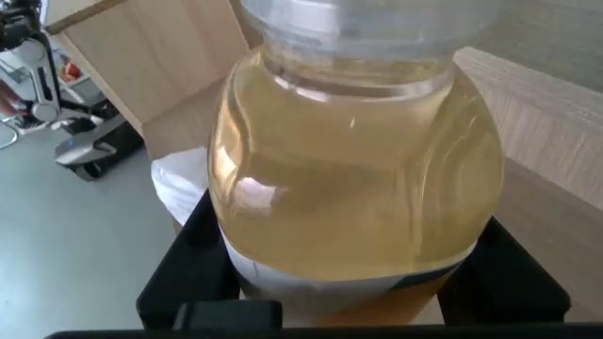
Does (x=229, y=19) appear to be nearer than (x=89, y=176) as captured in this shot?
Yes

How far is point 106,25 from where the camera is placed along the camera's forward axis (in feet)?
2.02

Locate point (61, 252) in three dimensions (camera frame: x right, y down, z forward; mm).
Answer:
(-1203, 431, 1523)

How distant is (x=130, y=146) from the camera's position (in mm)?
1699

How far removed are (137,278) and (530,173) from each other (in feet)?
4.84

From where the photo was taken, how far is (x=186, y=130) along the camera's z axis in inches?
28.05

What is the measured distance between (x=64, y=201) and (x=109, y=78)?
1.50m

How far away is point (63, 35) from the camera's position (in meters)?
0.59

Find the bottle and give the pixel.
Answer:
[353,188]

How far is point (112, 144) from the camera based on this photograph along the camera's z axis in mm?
1635

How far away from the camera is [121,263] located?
4.630 ft

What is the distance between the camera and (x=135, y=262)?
1399mm

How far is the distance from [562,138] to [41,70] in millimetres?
1898

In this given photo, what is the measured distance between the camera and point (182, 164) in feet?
1.62

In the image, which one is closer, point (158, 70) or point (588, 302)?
point (588, 302)

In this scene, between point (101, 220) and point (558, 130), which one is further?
point (101, 220)

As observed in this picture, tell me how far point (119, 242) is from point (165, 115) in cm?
102.5

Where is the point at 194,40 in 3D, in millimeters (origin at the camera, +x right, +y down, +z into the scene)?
(-248, -294, 711)
